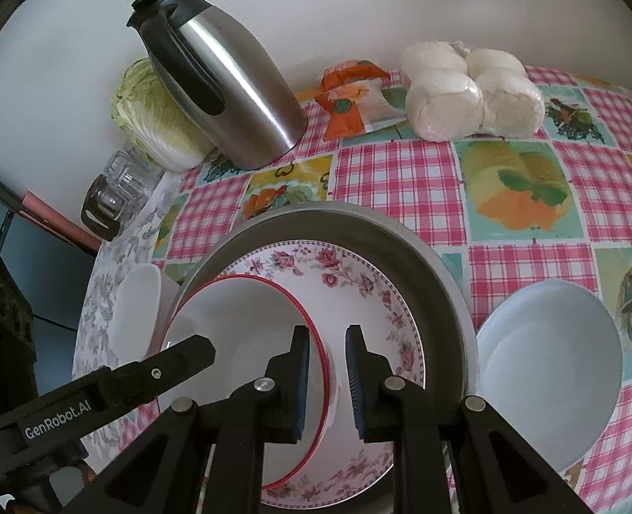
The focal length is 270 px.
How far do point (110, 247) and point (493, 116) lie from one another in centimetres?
70.5

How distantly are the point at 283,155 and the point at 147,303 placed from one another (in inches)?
9.35

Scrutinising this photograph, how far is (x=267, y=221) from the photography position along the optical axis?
0.664 ft

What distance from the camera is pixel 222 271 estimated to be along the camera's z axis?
0.656 ft

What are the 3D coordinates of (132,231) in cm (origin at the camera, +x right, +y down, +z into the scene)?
(-36.1, -5.3, 43.2)

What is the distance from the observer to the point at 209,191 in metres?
0.36

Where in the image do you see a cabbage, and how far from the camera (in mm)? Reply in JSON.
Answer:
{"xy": [154, 113], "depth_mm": 280}

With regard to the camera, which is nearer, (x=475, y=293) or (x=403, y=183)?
(x=475, y=293)

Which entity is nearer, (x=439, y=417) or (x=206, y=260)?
(x=439, y=417)

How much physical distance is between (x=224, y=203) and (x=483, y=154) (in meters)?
0.30

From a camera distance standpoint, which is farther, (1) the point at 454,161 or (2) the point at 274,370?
(1) the point at 454,161

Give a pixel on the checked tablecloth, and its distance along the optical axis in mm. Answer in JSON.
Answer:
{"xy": [393, 174], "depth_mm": 237}

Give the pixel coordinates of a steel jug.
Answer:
[228,92]

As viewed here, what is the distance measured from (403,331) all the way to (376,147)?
0.20 m

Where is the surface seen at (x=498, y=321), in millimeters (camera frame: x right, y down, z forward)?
(98, 34, 117)

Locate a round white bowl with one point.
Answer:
(550, 366)

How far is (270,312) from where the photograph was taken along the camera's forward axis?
0.488ft

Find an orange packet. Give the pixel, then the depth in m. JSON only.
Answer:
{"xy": [350, 96], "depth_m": 0.251}

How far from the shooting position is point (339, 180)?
0.857ft

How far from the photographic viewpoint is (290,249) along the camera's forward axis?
186 mm

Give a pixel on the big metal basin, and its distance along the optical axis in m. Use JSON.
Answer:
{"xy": [437, 279], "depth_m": 0.132}

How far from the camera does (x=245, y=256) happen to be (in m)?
0.20

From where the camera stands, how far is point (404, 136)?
0.25m
